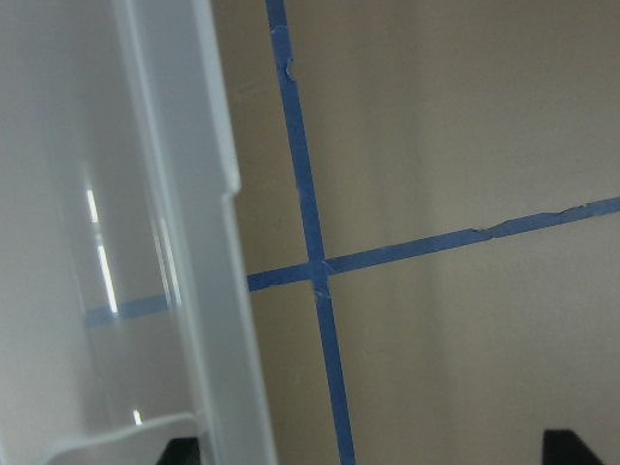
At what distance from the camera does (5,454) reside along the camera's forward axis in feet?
1.01

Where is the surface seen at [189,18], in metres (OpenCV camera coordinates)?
(-0.063, -0.111, 0.294)

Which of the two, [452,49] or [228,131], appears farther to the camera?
[452,49]

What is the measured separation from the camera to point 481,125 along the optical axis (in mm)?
341

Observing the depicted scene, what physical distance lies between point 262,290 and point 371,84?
135 millimetres

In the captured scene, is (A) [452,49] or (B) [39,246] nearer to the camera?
(B) [39,246]

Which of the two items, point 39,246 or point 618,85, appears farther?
point 618,85

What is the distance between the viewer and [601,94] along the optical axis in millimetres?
357

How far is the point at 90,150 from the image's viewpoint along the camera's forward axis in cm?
29.4

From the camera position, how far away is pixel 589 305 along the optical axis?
1.251 ft

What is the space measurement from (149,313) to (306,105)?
0.478 feet

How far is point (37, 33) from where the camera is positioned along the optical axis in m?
0.28

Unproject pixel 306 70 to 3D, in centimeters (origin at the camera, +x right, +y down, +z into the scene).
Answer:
(-0.2, -9.0, 31.2)

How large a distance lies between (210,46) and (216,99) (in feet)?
0.09

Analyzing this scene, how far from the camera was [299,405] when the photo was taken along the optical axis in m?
0.34

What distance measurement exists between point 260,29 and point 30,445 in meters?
0.26

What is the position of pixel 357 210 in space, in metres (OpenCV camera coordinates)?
(0.028, -0.013, 0.332)

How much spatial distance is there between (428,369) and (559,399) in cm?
10.7

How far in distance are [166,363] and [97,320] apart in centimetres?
4.5

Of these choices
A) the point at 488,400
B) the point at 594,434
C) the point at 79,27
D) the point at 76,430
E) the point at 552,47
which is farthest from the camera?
the point at 594,434

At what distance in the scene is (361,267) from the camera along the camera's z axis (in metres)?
0.34

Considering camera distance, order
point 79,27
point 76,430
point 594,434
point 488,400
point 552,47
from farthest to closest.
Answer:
point 594,434 > point 488,400 > point 552,47 > point 76,430 > point 79,27

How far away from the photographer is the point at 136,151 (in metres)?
0.30
